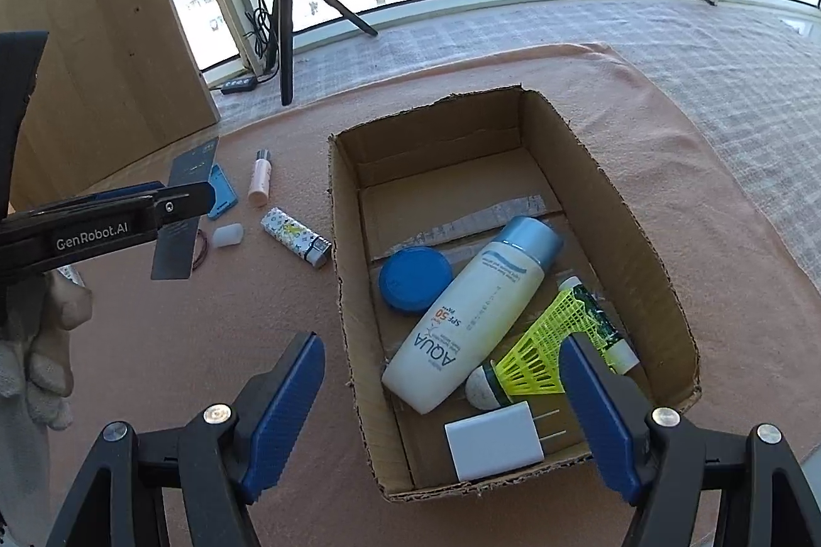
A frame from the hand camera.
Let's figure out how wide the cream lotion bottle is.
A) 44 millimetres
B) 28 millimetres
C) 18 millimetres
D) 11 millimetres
A
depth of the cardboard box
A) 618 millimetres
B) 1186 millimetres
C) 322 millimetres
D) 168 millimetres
C
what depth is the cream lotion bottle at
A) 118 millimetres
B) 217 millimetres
B
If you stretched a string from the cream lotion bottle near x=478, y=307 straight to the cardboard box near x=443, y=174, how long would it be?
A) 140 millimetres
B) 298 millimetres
A
